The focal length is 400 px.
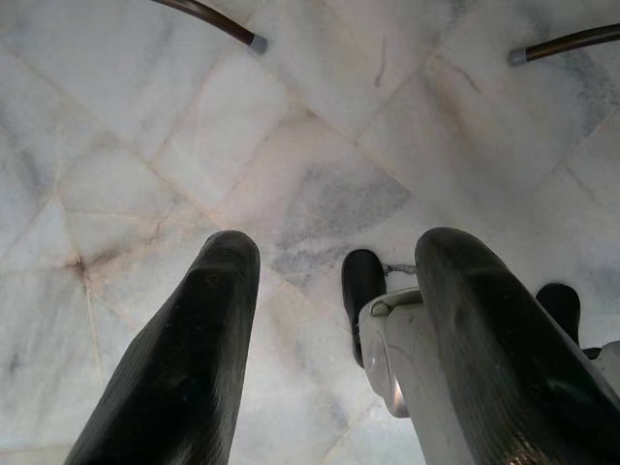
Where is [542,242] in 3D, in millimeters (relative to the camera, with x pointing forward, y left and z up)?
(635, -379, -18)

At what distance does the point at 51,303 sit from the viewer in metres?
0.70

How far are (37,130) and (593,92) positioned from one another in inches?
37.40

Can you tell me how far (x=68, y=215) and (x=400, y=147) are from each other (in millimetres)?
589

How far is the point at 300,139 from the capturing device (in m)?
0.66

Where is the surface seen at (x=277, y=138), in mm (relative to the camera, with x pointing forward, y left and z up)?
(664, 56, 158)

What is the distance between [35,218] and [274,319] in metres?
0.46

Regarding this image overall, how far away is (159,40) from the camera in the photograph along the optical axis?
26.74 inches

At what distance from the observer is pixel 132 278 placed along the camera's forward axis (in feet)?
2.24

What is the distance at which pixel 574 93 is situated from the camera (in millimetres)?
633

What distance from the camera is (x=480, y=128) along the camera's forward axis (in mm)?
642

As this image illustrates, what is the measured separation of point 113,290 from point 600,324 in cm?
81.4

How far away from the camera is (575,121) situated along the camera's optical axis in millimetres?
633

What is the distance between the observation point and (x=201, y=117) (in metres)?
0.67

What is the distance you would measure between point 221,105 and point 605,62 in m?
0.64

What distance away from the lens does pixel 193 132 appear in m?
0.68

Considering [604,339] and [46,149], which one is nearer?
[604,339]

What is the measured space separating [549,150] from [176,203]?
0.63 metres

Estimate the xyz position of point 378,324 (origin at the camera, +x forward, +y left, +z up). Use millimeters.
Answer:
(354, -61, -83)
